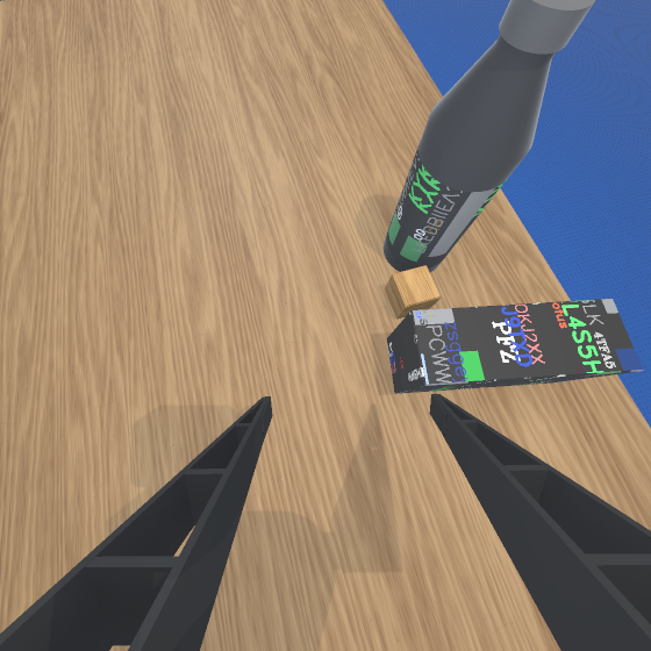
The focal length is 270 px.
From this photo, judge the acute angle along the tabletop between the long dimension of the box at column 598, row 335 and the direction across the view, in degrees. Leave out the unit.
4
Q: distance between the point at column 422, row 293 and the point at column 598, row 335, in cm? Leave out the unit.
11.3
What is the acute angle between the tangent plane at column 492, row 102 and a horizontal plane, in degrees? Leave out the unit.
64
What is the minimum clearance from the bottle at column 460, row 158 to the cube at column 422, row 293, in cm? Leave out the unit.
0.6
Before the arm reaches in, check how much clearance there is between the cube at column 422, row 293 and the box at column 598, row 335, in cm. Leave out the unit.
1.8
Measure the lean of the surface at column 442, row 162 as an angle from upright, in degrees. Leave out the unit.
0
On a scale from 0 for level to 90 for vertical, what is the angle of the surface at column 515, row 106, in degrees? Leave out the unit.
64
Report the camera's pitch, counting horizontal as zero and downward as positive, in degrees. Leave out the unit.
72
